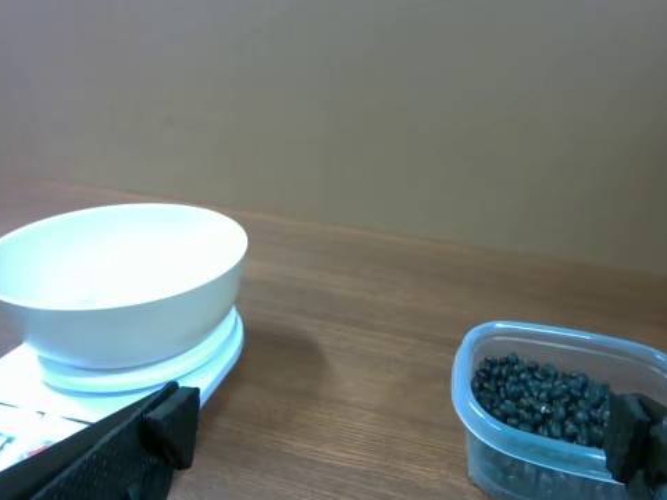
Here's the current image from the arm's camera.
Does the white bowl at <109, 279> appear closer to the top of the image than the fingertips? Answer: Yes.
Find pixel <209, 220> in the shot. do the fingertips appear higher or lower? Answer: In the shot, the fingertips appear lower than pixel <209, 220>.
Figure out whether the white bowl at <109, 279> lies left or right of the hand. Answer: It's left for the white bowl at <109, 279>.
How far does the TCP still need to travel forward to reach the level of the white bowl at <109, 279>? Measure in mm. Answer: It's 260mm.
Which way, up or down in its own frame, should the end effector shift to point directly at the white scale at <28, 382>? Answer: Move down.
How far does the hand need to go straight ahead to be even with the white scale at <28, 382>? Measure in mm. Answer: Estimated 163mm.
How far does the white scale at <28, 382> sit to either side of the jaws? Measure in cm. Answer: 25.4cm left or so.
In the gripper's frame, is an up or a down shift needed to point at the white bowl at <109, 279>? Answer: Move down.
